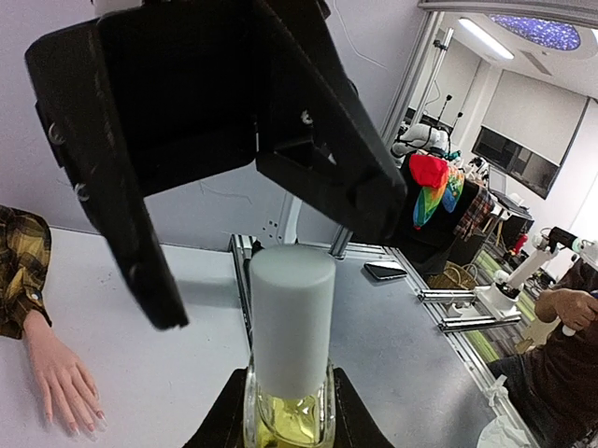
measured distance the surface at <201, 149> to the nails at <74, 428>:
436mm.
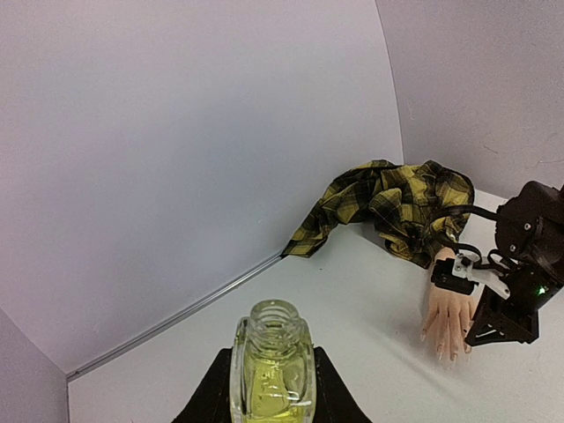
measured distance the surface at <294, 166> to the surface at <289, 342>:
639mm.
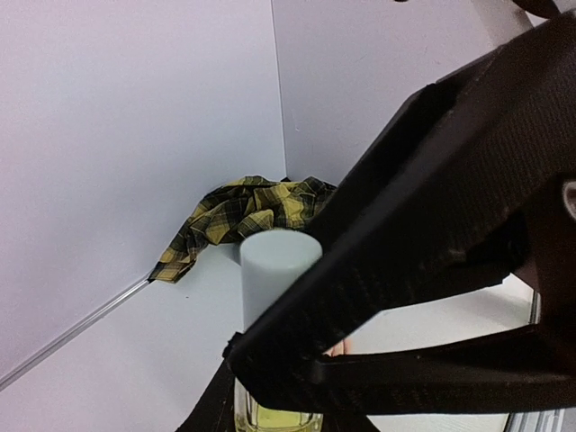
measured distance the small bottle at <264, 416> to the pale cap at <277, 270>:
40mm.
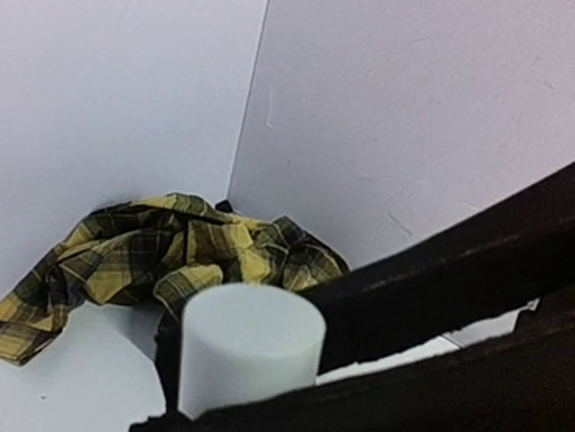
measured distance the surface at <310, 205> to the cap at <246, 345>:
802mm.
